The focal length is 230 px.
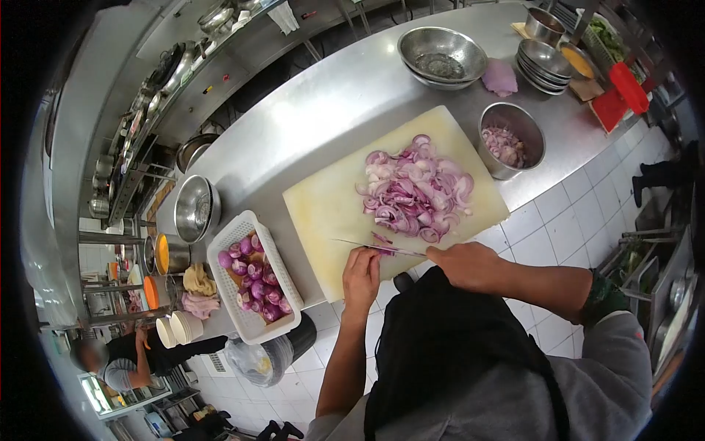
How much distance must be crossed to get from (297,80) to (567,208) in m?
1.908

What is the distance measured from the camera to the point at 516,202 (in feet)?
1.469

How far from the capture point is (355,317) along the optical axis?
0.415m

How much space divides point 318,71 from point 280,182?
0.402m

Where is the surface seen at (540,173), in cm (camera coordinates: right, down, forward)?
(44.9, -12.9, 44.6)

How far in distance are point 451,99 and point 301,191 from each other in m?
0.480

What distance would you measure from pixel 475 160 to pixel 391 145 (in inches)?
7.67

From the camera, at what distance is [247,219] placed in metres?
0.532

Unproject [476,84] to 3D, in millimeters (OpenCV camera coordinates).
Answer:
(310, -391, 493)

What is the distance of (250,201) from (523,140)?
799 mm

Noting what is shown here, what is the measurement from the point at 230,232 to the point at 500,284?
0.652 meters

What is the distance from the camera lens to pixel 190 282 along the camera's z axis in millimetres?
640

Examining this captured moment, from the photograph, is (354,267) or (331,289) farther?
(331,289)

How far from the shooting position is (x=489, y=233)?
4.180 ft

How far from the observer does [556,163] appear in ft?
1.409

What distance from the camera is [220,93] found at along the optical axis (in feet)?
4.525

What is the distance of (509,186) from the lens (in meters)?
0.463

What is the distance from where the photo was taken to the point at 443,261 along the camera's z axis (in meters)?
0.357

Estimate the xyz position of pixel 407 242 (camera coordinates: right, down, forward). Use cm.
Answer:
(8.5, 4.1, 47.0)
